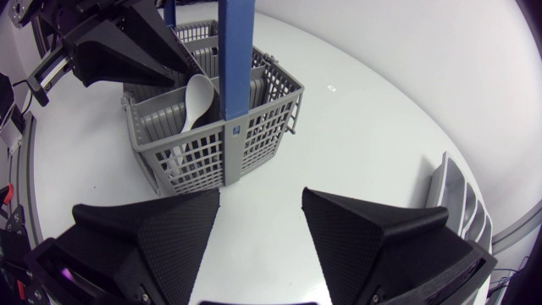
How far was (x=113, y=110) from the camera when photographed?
0.27 meters

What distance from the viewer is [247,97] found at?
12.5 centimetres

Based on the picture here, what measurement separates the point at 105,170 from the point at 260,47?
0.44 metres

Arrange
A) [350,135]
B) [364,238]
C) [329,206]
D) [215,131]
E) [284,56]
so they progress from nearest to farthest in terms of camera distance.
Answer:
[364,238], [329,206], [215,131], [350,135], [284,56]

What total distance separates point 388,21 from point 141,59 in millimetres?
633

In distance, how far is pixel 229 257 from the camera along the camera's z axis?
17.5cm

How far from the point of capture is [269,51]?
455 millimetres

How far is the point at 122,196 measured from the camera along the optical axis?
0.19m

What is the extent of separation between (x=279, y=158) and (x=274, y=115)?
0.11 m

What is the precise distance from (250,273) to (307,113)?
0.26m

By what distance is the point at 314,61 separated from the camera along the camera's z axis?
0.46m

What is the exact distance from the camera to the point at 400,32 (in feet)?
1.31

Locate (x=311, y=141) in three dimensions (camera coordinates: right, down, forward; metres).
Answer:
(0.074, -0.003, 0.291)

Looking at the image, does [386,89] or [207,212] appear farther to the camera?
[386,89]

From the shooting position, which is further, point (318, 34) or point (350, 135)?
point (318, 34)

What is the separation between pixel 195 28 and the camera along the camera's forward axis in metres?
0.25

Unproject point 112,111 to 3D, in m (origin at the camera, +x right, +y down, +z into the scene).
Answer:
(-0.270, -0.056, 0.264)
